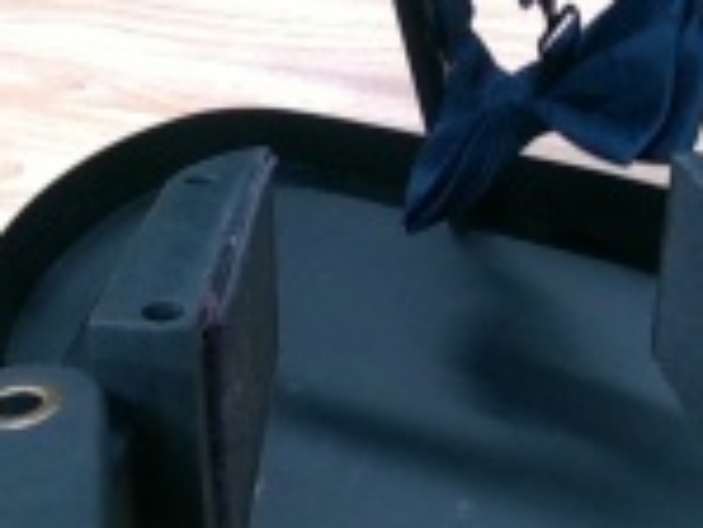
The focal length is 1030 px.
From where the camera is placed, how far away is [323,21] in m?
0.50

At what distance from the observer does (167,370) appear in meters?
0.07

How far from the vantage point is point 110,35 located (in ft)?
1.78

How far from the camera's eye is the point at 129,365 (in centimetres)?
7.3

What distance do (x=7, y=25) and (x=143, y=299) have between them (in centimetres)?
55.2

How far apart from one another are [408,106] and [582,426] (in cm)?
18.4

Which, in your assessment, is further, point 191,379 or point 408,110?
point 408,110

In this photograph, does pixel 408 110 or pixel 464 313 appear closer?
pixel 464 313

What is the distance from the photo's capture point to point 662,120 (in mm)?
224

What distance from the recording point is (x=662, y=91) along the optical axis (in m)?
0.23

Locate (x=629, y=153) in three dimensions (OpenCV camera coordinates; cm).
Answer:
(6.2, -2.5, 22.4)

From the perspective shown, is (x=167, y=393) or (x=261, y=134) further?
(x=261, y=134)

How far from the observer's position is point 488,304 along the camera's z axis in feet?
1.10

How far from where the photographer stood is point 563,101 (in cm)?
25.1

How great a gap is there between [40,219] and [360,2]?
0.658 feet

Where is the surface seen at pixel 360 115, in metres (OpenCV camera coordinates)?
(0.005, -0.064, 0.436)

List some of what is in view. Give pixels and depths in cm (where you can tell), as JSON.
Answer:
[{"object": "black oval tray", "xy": [450, 421], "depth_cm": 30.6}, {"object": "navy bow tie", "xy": [587, 96]}]

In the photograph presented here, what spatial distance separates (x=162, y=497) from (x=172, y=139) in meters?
0.34
